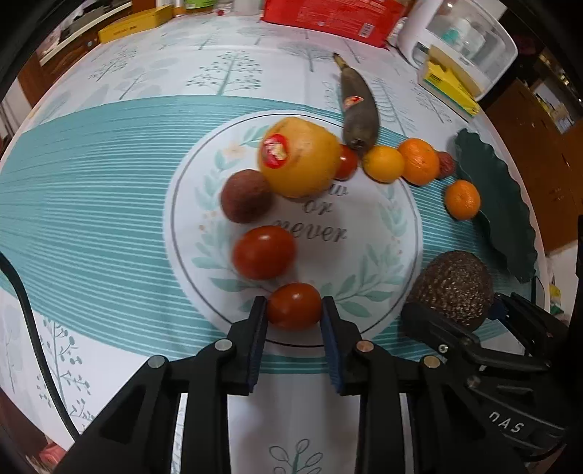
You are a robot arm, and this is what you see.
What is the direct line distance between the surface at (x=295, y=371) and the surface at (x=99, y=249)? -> 154 millimetres
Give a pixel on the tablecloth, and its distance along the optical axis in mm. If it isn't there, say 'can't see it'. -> (x=109, y=204), 125 millimetres
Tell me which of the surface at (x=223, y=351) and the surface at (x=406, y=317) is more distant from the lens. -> the surface at (x=406, y=317)
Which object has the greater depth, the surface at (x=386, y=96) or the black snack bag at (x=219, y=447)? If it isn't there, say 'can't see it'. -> can't see it
